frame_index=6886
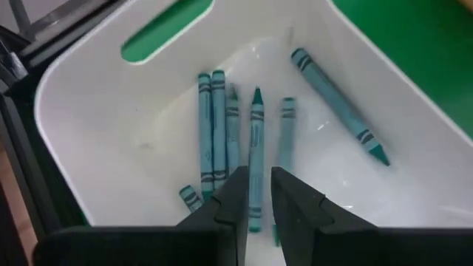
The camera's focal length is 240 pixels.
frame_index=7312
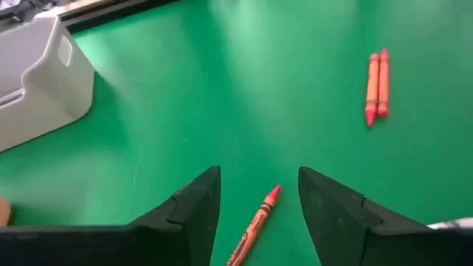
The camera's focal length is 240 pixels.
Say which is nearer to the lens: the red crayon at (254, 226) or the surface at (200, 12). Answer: The red crayon at (254, 226)
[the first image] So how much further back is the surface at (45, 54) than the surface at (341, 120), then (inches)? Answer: 1.1 in
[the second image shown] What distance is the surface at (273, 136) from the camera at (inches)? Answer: 8.9 in
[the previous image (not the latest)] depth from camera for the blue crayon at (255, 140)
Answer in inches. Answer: 6.0 in
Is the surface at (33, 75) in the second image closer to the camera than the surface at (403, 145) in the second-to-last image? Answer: No
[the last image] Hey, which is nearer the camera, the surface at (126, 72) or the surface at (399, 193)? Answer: The surface at (399, 193)
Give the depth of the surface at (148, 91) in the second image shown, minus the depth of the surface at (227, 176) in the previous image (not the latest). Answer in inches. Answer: 6.0 in
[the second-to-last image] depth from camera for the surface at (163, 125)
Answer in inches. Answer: 6.8 in
